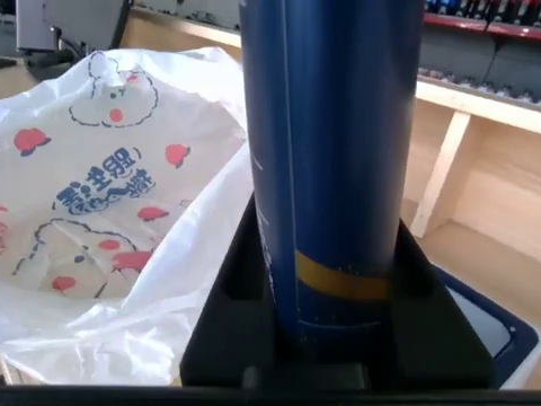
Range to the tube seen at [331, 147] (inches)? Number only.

2.2

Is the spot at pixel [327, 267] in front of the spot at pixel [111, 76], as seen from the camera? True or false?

True

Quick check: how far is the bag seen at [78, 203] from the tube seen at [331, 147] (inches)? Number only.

14.5

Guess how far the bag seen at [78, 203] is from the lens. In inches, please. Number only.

14.5

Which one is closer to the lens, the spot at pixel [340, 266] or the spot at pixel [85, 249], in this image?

spot at pixel [340, 266]

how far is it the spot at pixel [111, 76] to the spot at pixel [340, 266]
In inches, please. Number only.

14.7

